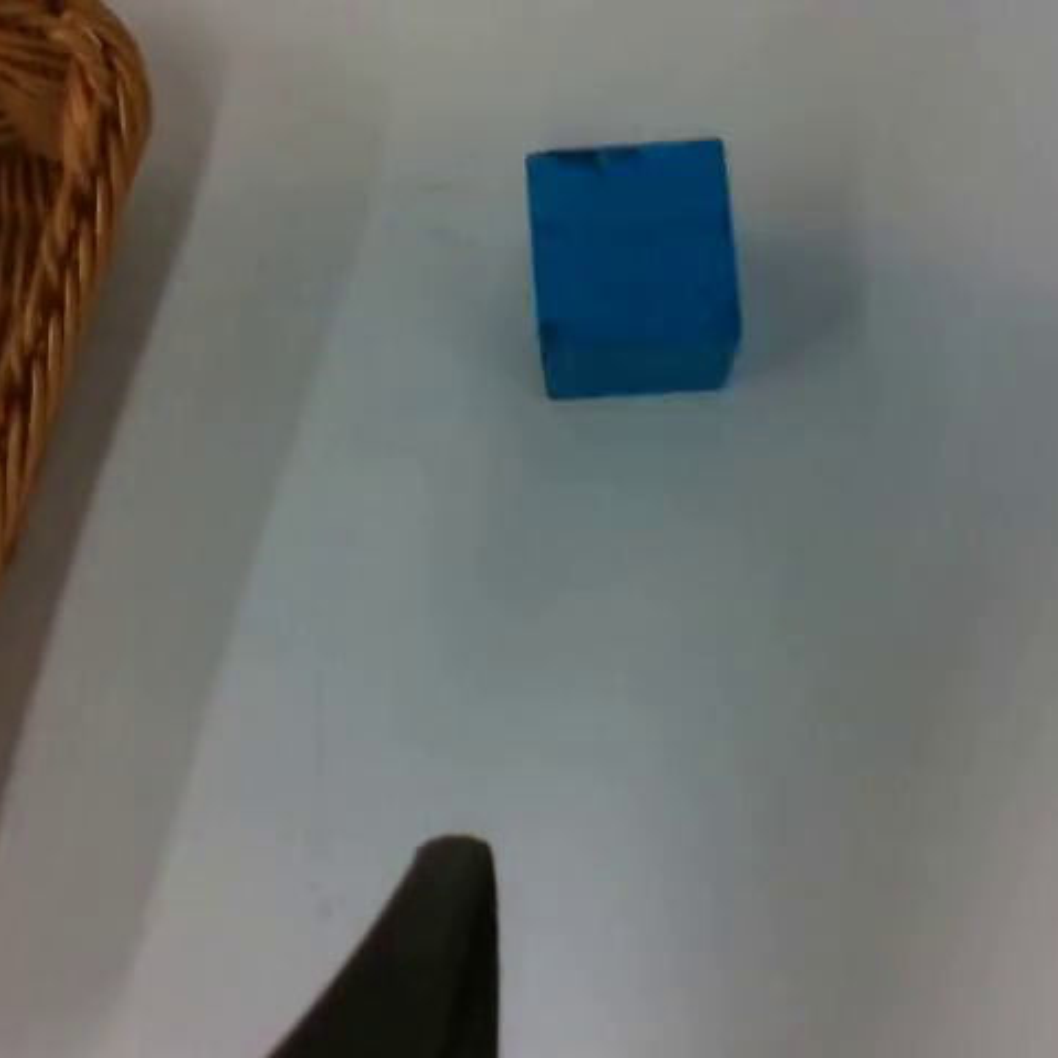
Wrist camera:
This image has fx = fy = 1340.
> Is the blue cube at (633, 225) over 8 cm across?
no
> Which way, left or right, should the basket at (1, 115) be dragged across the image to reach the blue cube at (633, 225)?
right
